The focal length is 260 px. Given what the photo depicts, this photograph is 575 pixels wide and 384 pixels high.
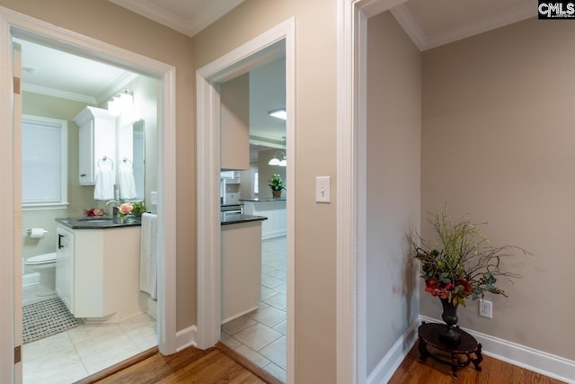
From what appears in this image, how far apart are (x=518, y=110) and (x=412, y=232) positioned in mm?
1126

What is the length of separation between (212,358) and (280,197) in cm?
537

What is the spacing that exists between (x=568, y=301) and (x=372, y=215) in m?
1.45

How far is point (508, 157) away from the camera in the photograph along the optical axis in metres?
1.85

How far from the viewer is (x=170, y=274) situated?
1.90 m

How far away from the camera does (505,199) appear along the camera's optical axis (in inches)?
73.2

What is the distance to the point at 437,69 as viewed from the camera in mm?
2125

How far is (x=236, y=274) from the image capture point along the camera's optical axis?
2426mm

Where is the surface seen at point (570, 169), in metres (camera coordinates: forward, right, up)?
(1.64, 1.82, 0.14)

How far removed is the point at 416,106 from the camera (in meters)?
2.10

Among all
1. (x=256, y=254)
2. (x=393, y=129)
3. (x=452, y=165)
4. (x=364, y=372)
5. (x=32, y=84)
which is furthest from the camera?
(x=32, y=84)

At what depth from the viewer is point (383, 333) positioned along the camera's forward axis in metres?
1.64

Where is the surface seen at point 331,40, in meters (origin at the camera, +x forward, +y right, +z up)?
(1.22, 0.21, 0.73)

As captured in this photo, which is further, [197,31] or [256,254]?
[256,254]

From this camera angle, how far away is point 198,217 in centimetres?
201

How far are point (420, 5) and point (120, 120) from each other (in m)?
3.27

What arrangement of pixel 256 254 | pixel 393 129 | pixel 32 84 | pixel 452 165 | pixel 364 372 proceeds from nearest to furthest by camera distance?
pixel 364 372 < pixel 393 129 < pixel 452 165 < pixel 256 254 < pixel 32 84

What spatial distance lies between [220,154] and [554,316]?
2.61 metres

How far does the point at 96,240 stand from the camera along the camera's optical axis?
232cm

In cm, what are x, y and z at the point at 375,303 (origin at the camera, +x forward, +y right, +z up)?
(155, 54, -68)

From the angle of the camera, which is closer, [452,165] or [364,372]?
[364,372]

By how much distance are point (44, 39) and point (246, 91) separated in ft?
4.41
